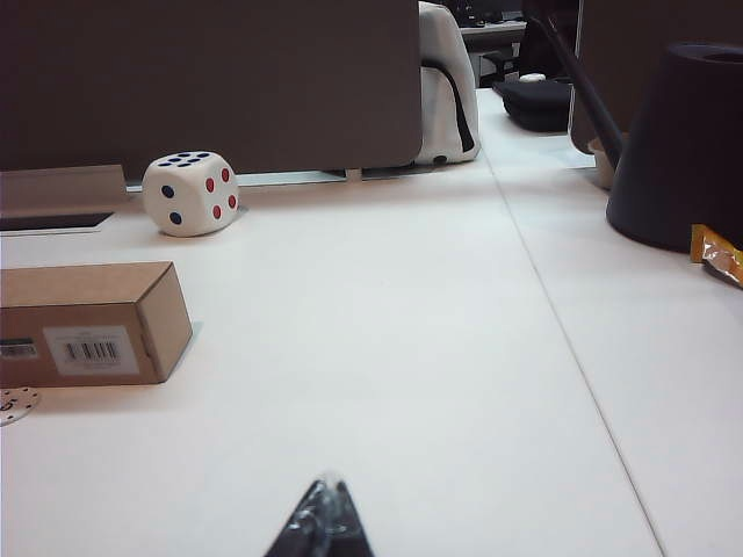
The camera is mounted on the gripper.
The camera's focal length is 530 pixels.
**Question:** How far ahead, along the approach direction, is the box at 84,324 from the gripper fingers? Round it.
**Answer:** 9 in or so.

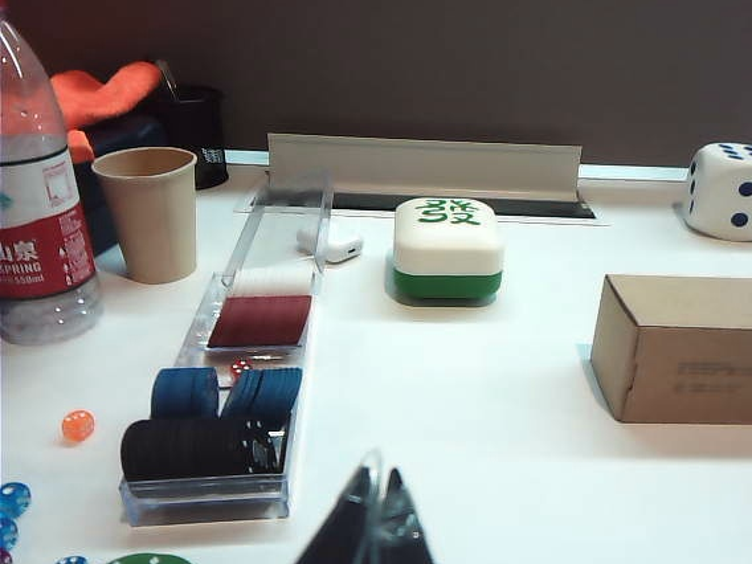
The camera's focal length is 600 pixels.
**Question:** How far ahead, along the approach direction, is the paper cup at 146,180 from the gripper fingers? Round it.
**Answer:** 13 in or so.

